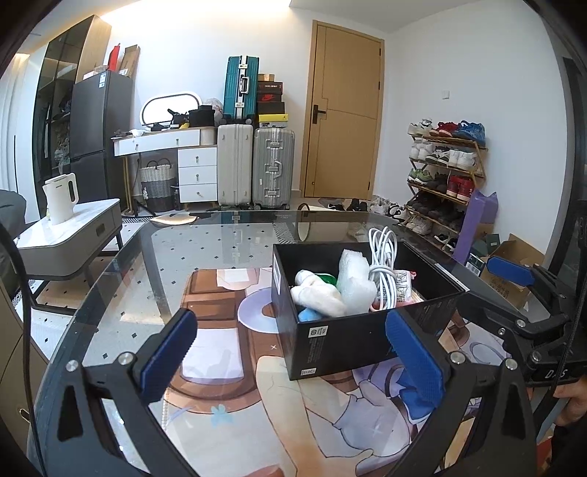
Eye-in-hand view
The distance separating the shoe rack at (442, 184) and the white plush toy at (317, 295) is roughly 1.7 m.
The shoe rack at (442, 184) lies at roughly 1.4 m from the camera.
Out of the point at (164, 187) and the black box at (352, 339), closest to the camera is the black box at (352, 339).
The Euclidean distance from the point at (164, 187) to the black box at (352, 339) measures 2.1 m.
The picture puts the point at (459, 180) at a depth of 1.2 m.
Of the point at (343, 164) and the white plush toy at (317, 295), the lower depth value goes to the white plush toy at (317, 295).
